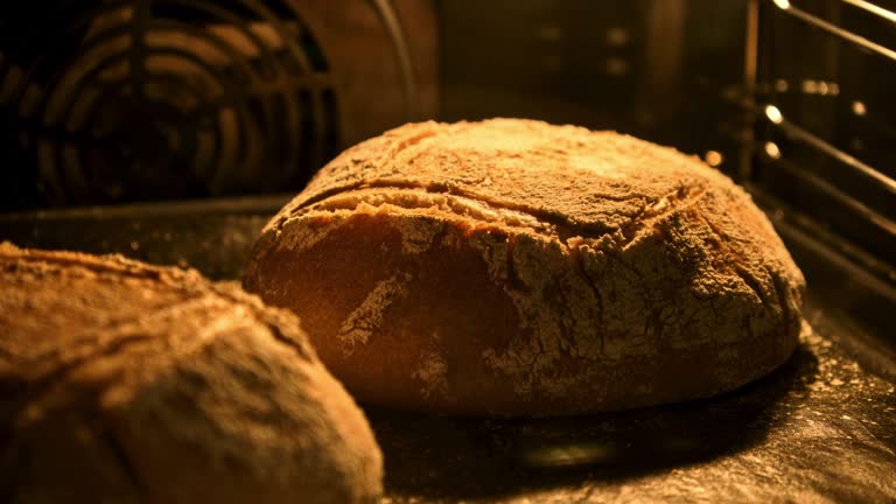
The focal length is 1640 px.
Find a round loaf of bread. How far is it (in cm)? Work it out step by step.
Position in the image: (529, 273)
Opposite edges: (253, 254), (799, 292)
Span in the image = sqrt((799 - 253)^2 + (292 - 254)^2) = 547 px
Real span ≈ 23.0 cm
Depth = focal length * real span / span in the image = 1640 * 23.0 / 547 = 69.0 cm
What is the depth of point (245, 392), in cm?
55.2
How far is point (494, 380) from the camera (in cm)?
66.8
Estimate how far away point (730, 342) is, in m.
0.695
